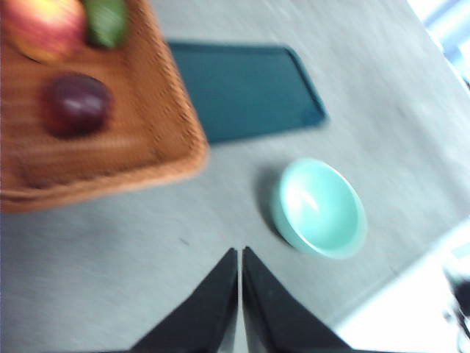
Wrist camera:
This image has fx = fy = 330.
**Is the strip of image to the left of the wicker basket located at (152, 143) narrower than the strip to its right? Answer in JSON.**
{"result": "yes"}

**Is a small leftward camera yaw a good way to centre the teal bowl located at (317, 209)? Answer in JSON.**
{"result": "no"}

